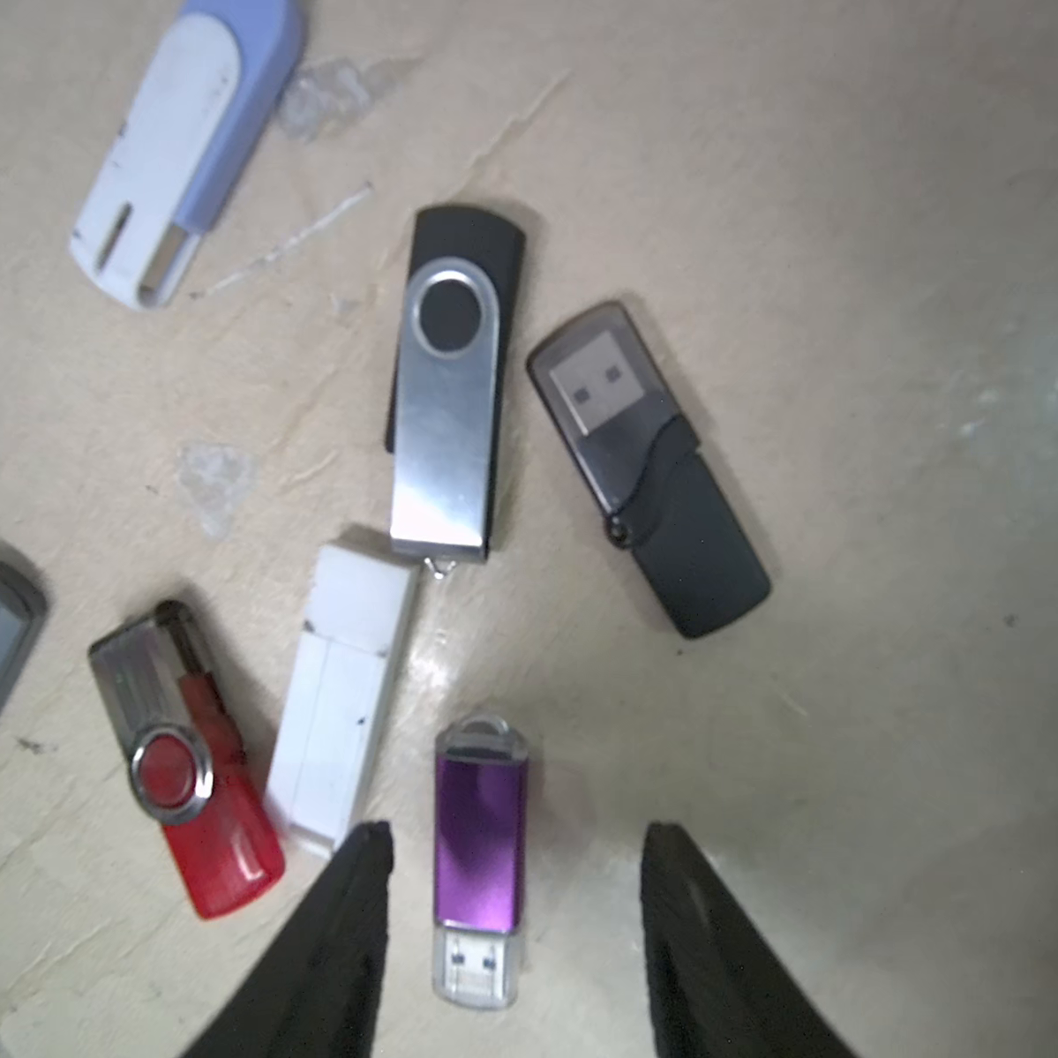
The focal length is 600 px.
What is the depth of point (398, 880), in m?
0.123
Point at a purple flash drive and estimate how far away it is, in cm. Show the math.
Pixel: (482, 747)
Endpoints: (476, 1007), (482, 716)
Span in the image = sqrt((482 - 476)**2 + (1007 - 716)**2) = 291 px
Actual span ~ 5.4 cm
Depth = focal length * actual span / span in the image = 600 * 5.4 / 291 = 11.1 cm
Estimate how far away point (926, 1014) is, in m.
0.110
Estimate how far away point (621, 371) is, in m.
0.100
